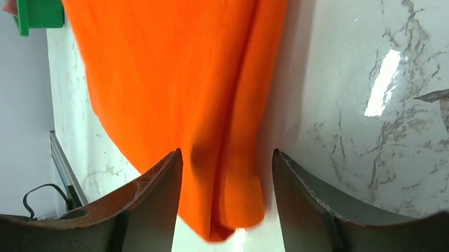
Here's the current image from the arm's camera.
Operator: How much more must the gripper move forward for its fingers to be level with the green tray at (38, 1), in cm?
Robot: 32.9cm
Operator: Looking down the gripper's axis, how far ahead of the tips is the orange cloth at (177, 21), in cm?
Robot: 7.0cm
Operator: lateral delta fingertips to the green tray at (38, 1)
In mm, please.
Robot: 281mm to the left
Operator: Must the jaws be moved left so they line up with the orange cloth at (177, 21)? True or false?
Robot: true
